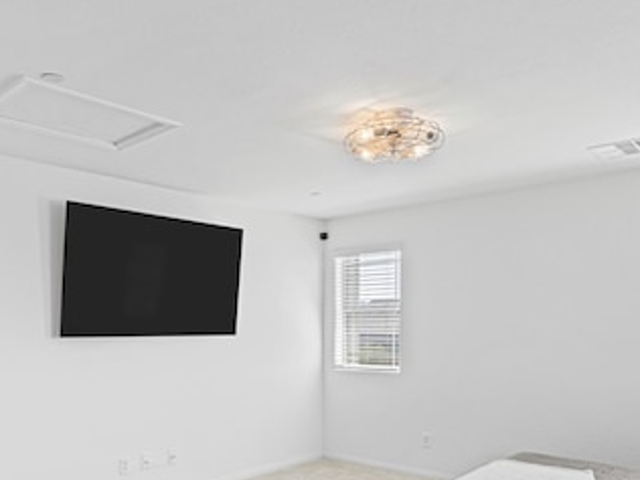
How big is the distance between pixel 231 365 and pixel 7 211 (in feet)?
6.79

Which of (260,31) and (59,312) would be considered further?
(59,312)

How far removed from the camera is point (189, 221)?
182 inches

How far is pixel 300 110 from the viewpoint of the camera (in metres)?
3.01

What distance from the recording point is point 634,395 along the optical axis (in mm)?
3780

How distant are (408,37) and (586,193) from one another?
2532mm

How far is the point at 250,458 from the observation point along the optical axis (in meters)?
4.99

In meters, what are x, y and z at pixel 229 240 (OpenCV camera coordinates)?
(-0.72, 0.03, 4.88)

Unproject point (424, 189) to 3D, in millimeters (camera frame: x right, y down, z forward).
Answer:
(828, -366, 4637)

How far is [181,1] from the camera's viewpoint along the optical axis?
208 centimetres

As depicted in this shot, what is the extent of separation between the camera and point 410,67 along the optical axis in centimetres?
252

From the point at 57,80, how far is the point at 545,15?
1.99 m

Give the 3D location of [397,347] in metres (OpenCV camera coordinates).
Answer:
(0.72, 1.00, 5.22)

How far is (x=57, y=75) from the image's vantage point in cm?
267

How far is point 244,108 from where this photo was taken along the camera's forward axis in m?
3.01

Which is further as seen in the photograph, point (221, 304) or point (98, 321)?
point (221, 304)

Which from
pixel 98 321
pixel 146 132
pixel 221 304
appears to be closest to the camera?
pixel 146 132

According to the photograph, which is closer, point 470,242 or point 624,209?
point 624,209

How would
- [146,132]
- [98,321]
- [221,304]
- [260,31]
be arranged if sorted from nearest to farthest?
[260,31], [146,132], [98,321], [221,304]

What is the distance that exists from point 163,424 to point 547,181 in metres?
3.45

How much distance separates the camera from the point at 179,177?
434cm

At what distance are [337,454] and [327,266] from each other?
1.88m

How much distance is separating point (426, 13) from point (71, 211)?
2754mm
